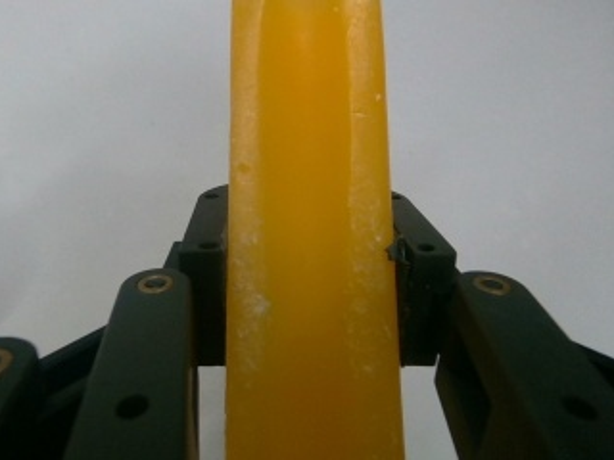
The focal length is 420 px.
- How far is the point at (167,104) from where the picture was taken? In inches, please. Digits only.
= 8.3
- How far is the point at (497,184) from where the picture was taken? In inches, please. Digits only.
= 8.9
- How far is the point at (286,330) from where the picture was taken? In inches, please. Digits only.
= 3.0
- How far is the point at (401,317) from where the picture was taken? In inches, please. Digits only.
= 3.3
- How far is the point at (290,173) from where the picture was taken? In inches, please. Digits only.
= 3.3
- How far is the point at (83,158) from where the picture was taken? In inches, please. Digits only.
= 7.7
